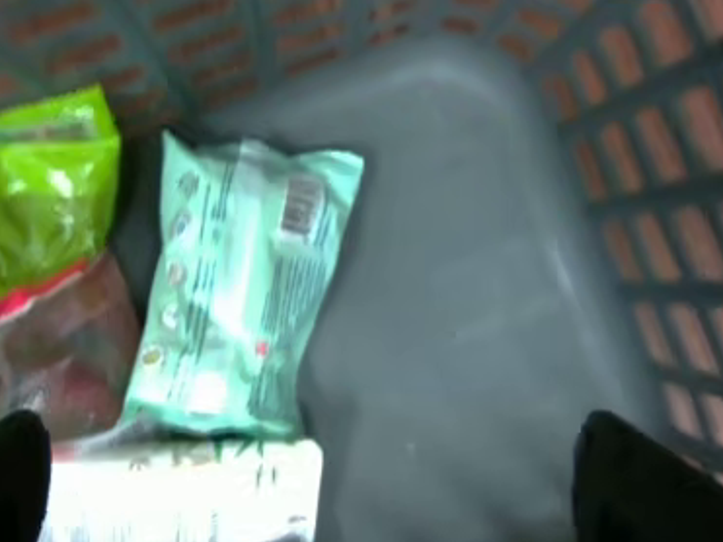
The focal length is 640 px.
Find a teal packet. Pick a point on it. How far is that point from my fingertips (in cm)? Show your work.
Where the fingertips would meet: at (295, 448), depth ≈ 9.5 cm
Teal packet: at (254, 201), depth ≈ 24.4 cm
Forward = object depth - fingertip depth = 24.4 - 9.5 = 14.9 cm
Right of the fingertips ≈ -1.7 cm
Down from the fingertips ≈ -4.2 cm
Straight-line distance = √(forward² + right² + down²) = √(14.9² + (-1.7)² + (-4.2)²) = 15.6 cm
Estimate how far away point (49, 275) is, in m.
0.243
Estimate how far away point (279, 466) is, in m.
0.255
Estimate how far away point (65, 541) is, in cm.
24.0
